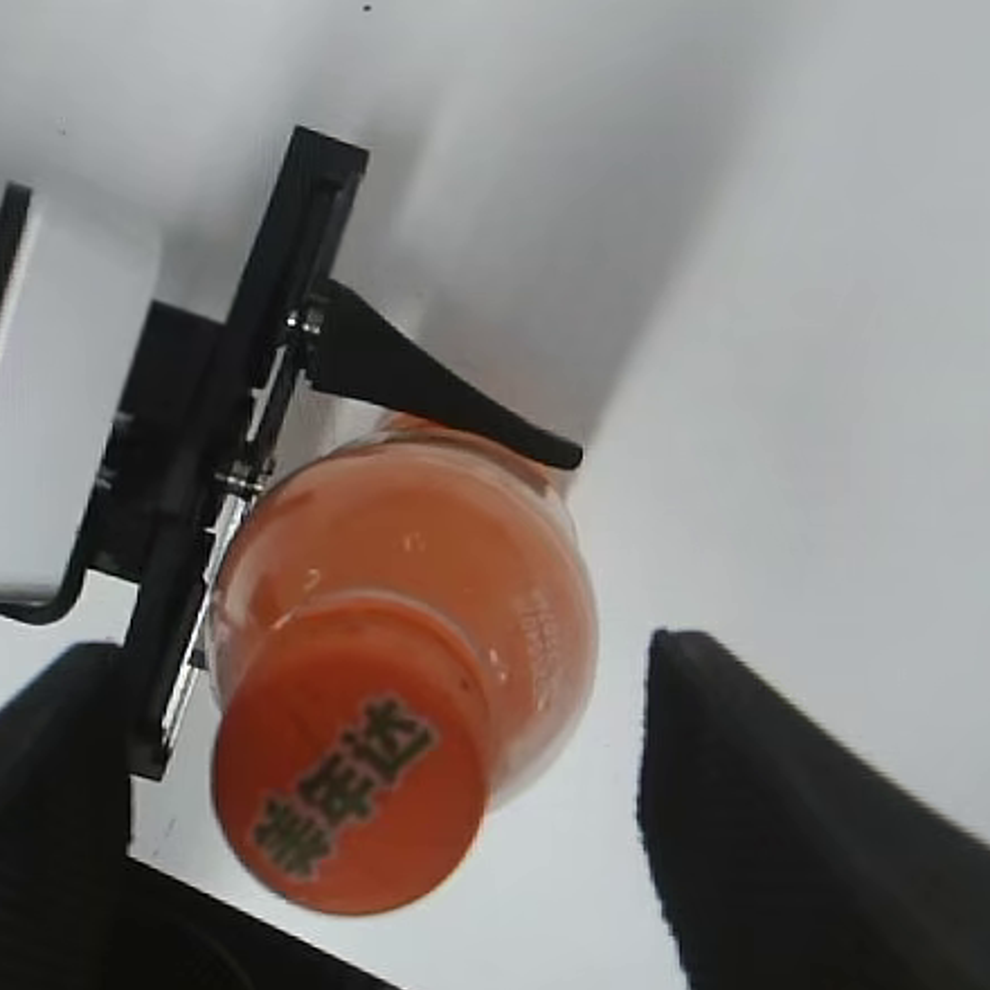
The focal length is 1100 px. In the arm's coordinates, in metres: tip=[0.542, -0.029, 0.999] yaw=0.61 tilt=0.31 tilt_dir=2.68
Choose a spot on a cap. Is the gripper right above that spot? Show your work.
Cap: pixel (352, 779)
Going straight down, the gripper lands at: (388, 721)
Offset right in the image ≈ -0.002 m
Offset up in the image ≈ -0.003 m
Image right, in the arm's axes = (cos(yaw), sin(yaw)) = (cos(0.61), sin(0.61)) = (0.820, 0.573)
Image up, in the arm's axes = (-sin(yaw), cos(yaw)) = (-0.573, 0.820)
Move = offset right × image right + offset up × image up = -0.002 × (0.820, 0.573) + (-0.003) × (-0.573, 0.820) = (0.000, -0.004) m
Target = tip + move = (0.542, -0.029) + (0.000, -0.004) = (0.542, -0.033) m
Distance to move = √(0.000² + (-0.004)²) = 0.004 m
Lined up (within 0.02 m)? 0.004 < 0.02, so yes
